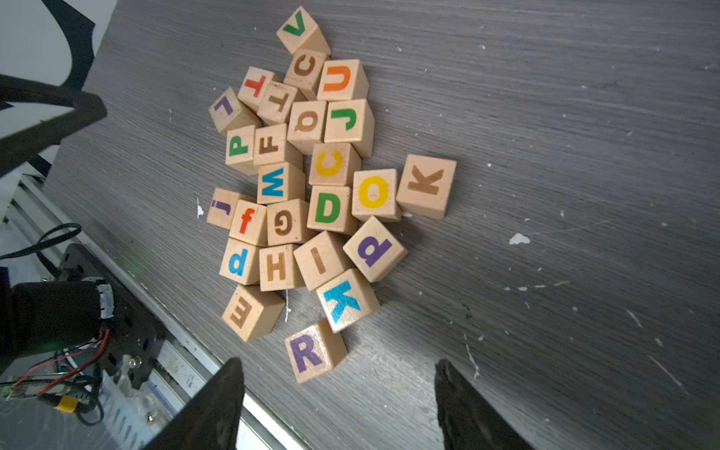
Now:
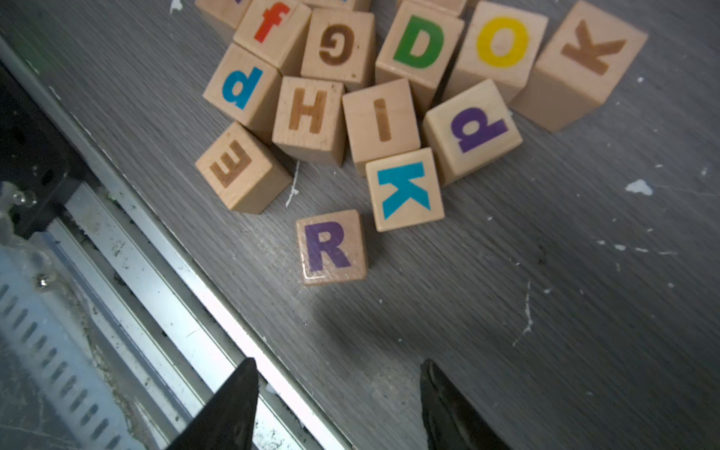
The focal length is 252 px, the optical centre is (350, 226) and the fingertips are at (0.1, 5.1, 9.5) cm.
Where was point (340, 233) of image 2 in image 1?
[311, 341]
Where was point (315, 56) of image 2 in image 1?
[273, 232]
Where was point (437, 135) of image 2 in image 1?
[352, 259]
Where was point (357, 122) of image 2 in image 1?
[304, 265]
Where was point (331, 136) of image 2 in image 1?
[292, 278]
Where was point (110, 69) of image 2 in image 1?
[171, 262]
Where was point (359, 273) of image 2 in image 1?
[328, 366]
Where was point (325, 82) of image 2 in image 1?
[282, 246]
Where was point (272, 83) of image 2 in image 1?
[254, 255]
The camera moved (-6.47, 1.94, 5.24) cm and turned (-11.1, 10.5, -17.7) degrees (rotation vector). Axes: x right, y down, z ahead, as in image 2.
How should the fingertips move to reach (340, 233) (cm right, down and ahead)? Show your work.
Match in image 1: (311, 341)
Lens distortion: small
Without the rotation = (311, 341) rotated by (11.1, -10.5, 17.7) degrees = (240, 268)
Parallax in x = 240 - 340 = -100 px
Pixels from centre = 240 - 350 = -110 px
Depth = (focal length × move right - pixels from centre × move ahead) / parallax = (252 × (-6.47) - (-110) × 5.24) / (-100) = (-1630.44 - (-576.4)) / (-100) = -1054.04 / (-100) = 10.5 cm
Right of the camera = (x - centre x) × depth / focal length = (340 - 350) × 10.5 / 252 = -0.4 cm
Down from the camera = (y - centre y) × depth / focal length = (233 - 226) × 10.5 / 252 = 0.3 cm
From the fingertips = (right, down, depth) - fingertips = (-0.4, 0.3, 10.5) - (0.1, 5.1, 9.5) = (-0.5, -4.8, 1.0) cm
Between the fingers? no
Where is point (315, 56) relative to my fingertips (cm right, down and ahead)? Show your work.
Match in image 1: (273, 232)
Lens distortion: small, but non-square pixels can throw off triangulation
Depth by eye ≈ 11.2 cm
Right of the camera ≈ -1.6 cm
Down from the camera ≈ -7.1 cm
From the fingertips = (right, down, depth) - fingertips = (-1.6, -7.1, 11.2) - (0.1, 5.1, 9.5) = (-1.7, -12.2, 1.7) cm
Between the fingers? no
